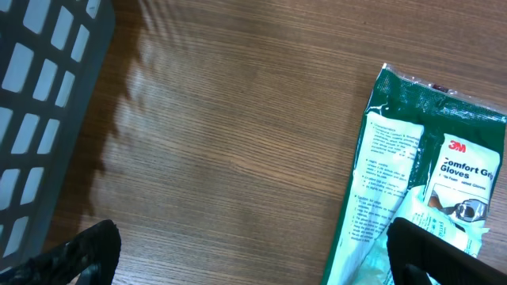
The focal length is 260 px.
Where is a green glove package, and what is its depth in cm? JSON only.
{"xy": [430, 150], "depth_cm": 23.2}
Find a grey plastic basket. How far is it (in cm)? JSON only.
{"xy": [55, 31], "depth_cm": 16.4}
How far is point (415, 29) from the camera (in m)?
0.26
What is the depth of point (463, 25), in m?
0.26
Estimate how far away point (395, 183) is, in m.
0.23
